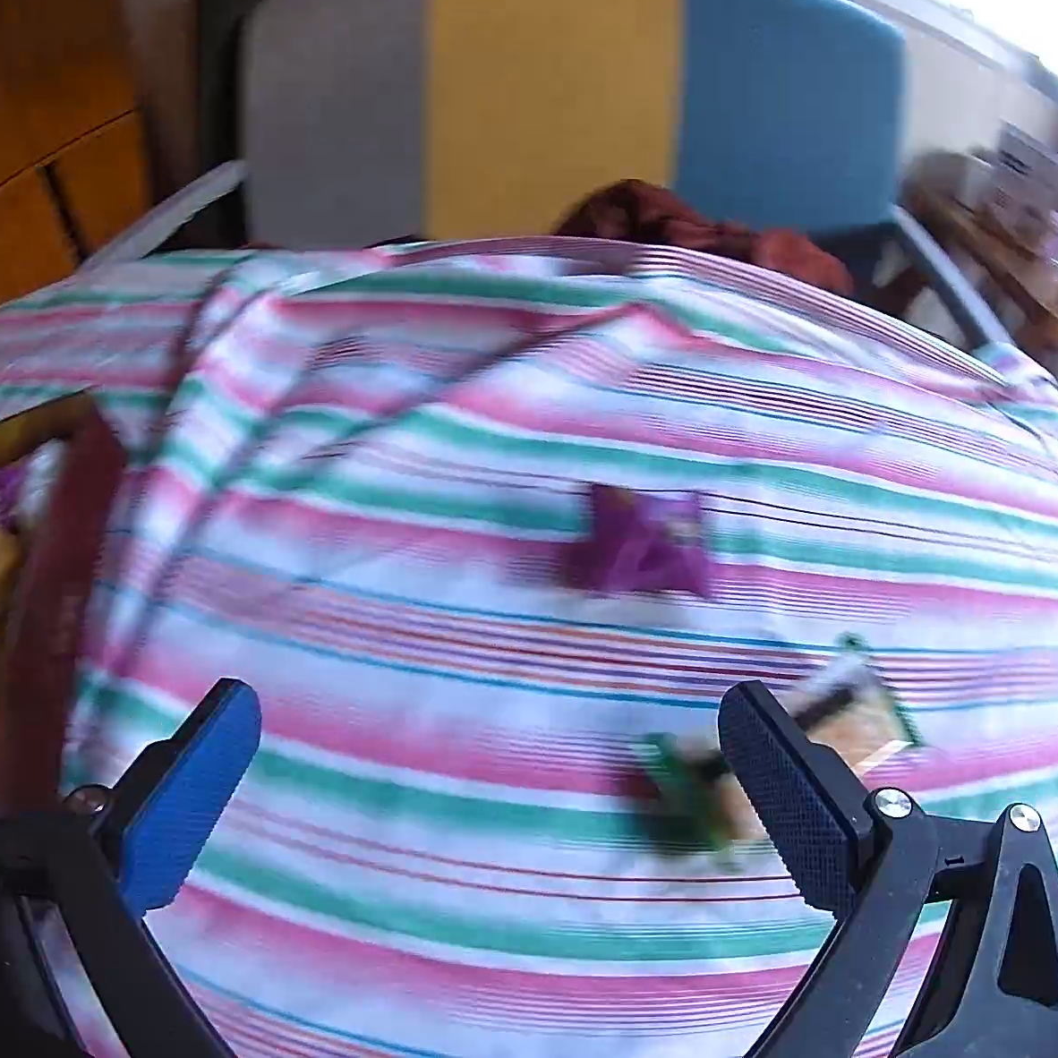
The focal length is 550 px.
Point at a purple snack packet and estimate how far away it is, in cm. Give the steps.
Position in the image: (648, 538)
Edge pixels: (588, 538), (703, 544)
Size in the image = sqrt((703 - 588)^2 + (544 - 538)^2) = 115 px
Actual size: about 4.8 cm
Depth = focal length * actual size / size in the image = 550 * 4.8 / 115 = 23.0 cm
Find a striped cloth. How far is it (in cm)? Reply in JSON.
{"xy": [369, 446], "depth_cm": 27.2}
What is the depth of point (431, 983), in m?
0.137
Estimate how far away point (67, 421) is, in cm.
26.4
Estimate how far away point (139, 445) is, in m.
0.296
